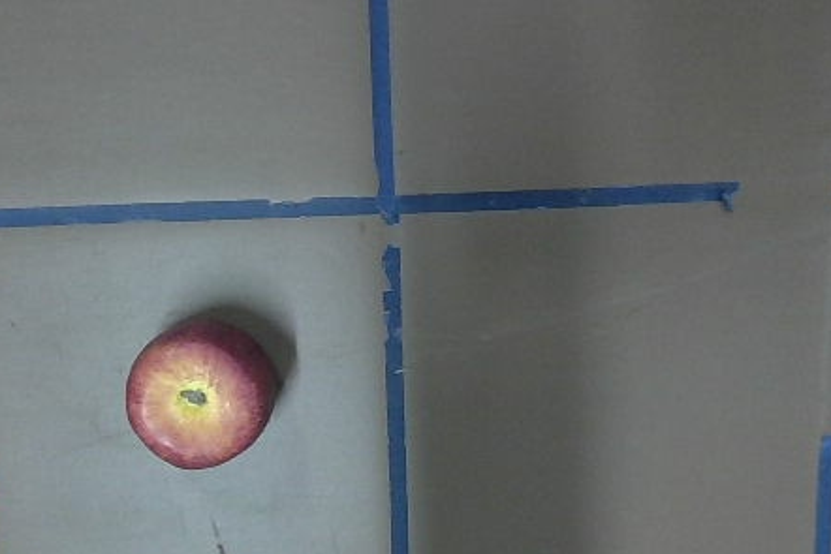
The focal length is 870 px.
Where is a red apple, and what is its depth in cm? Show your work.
Location: (202, 382)
Edges: (147, 446), (252, 341)
Size in pixels = √((252 − 147)² + (446 − 341)²) = 148 px
Actual size ≈ 7.4 cm
Distance = focal length × actual size / size in pixels = 870 × 7.4 / 148 = 43.5 cm
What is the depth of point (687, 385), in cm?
47.9
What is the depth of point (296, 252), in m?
0.47
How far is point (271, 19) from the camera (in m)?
0.45
